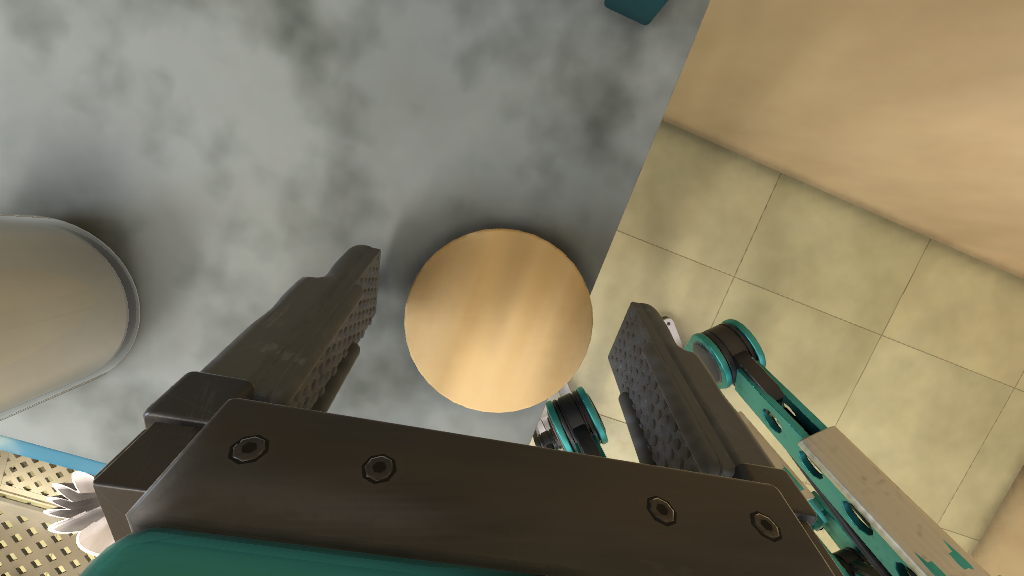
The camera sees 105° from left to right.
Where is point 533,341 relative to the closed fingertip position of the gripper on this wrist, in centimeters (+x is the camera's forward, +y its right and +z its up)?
(0.8, 1.2, -1.5)

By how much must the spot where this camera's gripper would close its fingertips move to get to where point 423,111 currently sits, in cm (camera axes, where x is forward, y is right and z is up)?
(0.2, -3.1, 7.7)

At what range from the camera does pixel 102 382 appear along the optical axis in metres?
0.163

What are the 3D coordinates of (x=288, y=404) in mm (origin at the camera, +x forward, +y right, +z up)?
(85, -48, -25)

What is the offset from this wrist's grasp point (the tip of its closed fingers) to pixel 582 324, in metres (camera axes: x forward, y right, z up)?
(0.009, 0.033, -0.008)

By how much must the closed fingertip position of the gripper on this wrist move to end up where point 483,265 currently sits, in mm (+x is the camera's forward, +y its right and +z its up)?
(2, -8, 16)

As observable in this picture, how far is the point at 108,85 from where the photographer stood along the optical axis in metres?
0.146

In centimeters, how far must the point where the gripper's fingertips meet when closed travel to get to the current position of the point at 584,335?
3.7

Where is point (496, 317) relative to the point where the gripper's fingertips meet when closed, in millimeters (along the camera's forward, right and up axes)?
(6, -3, -5)

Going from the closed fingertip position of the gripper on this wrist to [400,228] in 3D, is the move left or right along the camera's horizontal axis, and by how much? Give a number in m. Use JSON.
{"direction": "left", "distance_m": 0.042}

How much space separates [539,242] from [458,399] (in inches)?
2.86

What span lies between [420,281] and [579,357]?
0.236 feet

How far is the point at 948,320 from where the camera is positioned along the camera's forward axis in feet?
3.171

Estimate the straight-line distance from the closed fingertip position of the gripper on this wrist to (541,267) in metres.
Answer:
0.022

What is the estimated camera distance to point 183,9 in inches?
5.68

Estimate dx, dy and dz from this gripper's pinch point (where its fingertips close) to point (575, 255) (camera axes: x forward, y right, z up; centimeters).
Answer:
(1.5, 3.1, 2.1)

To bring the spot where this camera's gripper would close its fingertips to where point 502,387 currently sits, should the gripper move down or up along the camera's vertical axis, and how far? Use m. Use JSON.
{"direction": "down", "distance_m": 0.034}

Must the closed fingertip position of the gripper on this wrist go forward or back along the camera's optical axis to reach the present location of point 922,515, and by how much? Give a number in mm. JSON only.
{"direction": "forward", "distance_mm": 159}

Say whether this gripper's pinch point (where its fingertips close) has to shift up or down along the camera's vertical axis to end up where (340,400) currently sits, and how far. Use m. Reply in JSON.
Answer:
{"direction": "down", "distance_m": 0.042}

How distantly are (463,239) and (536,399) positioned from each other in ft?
0.239
